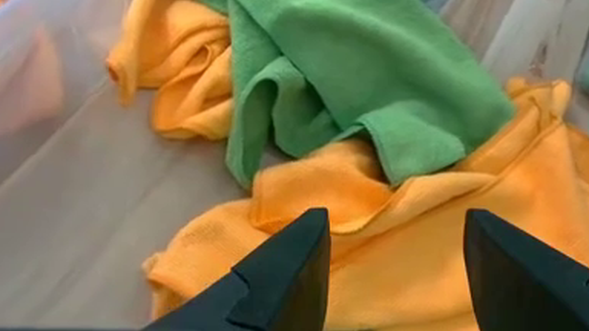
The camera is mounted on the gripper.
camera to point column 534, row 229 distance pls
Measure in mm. I'd say 339 mm.
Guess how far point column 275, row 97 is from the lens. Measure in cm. 34.5 cm from the camera.
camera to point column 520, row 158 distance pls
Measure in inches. About 14.2 in.
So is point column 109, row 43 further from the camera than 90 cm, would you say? No
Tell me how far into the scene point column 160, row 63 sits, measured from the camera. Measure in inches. Looks like 14.3 in.
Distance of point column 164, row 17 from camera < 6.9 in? No
